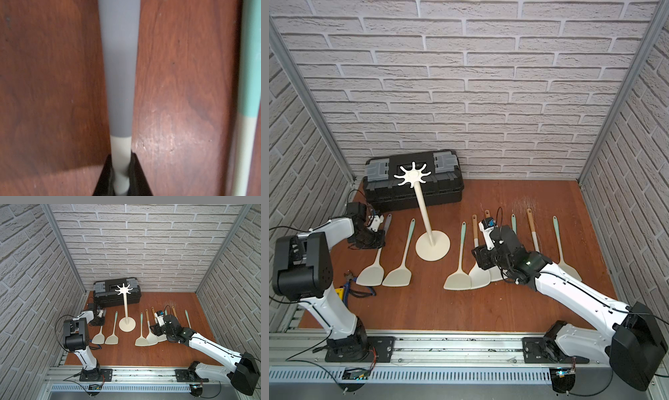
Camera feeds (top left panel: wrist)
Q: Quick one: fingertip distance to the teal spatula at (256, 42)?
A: 0.120 meters
